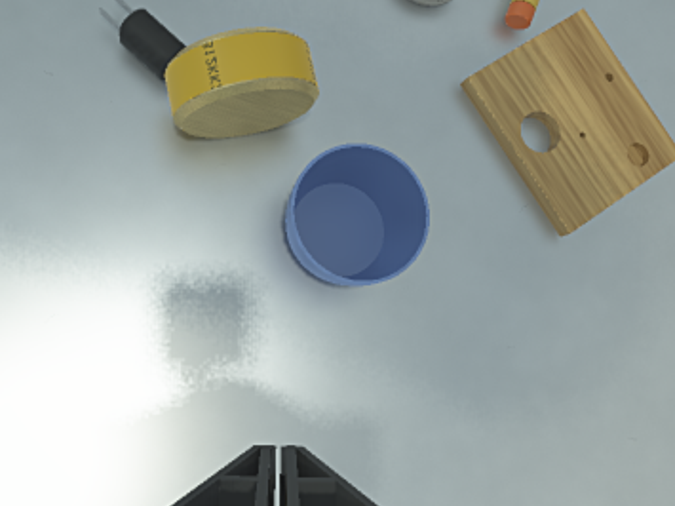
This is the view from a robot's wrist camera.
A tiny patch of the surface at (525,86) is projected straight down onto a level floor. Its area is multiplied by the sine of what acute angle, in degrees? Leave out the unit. 90
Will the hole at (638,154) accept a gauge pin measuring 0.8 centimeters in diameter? Yep
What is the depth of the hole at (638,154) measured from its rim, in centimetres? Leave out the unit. 0.6
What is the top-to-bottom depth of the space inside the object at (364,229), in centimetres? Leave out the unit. 5.3
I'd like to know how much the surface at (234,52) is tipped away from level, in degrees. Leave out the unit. 11
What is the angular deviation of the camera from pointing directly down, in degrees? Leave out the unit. 16
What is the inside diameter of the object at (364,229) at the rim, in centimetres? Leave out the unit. 7.5
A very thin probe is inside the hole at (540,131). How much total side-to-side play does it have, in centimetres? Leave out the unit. 2.9
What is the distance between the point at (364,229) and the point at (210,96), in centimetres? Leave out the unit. 13.5
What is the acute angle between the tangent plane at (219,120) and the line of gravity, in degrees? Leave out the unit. 0
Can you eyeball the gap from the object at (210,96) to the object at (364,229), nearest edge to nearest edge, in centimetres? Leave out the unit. 3.1
